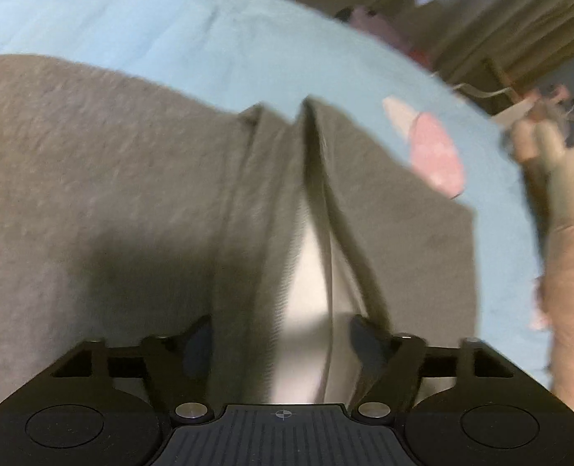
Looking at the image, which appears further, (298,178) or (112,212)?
(298,178)

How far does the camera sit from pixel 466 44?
37.93 inches

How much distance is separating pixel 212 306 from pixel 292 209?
6.8cm

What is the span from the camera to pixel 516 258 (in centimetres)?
37.2

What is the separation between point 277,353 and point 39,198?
0.477ft

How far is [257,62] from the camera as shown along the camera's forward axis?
0.24 meters

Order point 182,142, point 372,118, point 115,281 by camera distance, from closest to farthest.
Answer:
1. point 115,281
2. point 182,142
3. point 372,118

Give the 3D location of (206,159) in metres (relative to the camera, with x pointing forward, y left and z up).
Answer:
(0.163, 0.044, 0.040)

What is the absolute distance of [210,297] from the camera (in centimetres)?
15.2

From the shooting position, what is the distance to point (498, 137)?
1.723ft

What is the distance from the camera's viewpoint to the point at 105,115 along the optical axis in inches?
5.13

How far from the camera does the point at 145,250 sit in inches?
5.49

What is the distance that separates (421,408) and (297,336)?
0.356 feet

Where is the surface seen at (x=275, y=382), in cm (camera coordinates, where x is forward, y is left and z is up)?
(15.1, 0.6, -7.9)

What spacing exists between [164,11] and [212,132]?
0.16 m

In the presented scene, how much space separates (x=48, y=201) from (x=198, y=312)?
0.309 ft

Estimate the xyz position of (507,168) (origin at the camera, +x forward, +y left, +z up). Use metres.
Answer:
(0.458, -0.406, 0.125)

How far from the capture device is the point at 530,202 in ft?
1.52

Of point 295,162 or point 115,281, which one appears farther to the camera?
point 295,162

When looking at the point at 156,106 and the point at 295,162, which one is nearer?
the point at 156,106

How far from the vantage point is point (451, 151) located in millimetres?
356

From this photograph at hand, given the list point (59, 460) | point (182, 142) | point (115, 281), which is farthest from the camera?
point (182, 142)

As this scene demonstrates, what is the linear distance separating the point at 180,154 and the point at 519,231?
1.650 ft
